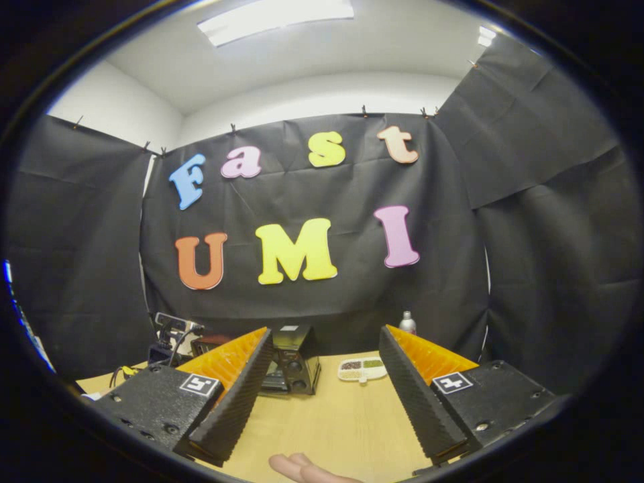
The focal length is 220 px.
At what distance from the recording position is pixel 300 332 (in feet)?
2.004

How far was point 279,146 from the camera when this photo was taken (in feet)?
3.339

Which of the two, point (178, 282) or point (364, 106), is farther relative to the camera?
point (364, 106)

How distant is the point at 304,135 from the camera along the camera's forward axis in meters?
1.020

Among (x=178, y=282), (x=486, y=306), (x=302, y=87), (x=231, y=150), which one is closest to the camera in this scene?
(x=486, y=306)

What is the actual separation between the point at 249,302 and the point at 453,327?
3.065 ft

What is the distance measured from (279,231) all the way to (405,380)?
0.891 m

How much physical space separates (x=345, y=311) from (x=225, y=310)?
543mm

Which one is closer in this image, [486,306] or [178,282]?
[486,306]

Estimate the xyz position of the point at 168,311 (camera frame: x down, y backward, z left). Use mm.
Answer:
(412, -856, 805)

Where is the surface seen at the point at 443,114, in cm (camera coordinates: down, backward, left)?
(-84.4, -88.4, -70.6)

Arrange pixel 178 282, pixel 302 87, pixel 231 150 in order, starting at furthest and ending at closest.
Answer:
1. pixel 302 87
2. pixel 231 150
3. pixel 178 282

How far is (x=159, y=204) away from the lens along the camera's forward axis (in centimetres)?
96.1

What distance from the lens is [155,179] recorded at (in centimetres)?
97.7

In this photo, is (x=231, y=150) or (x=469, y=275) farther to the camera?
(x=231, y=150)

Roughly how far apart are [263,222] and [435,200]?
0.808 m

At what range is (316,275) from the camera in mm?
885

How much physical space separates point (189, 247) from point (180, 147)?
769 mm

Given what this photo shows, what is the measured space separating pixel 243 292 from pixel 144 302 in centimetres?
63.0

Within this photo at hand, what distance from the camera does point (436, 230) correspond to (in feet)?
2.845

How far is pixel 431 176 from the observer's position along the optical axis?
0.905 m

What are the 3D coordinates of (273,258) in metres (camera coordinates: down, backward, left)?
(0.084, -0.913, 0.211)

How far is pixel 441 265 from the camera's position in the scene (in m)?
0.834
